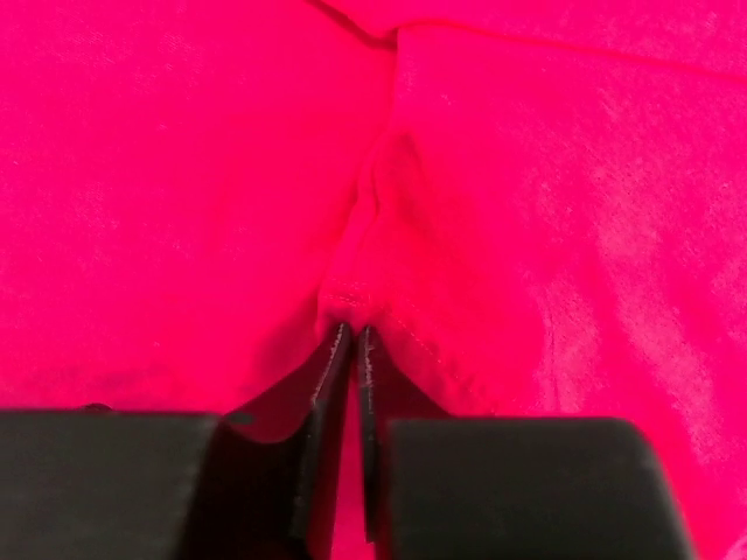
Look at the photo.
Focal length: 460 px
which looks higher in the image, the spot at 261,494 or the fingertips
The fingertips.

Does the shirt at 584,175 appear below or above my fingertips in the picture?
Above.

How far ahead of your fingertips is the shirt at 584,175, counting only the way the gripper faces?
0.025 m.

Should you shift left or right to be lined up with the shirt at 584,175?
Right.

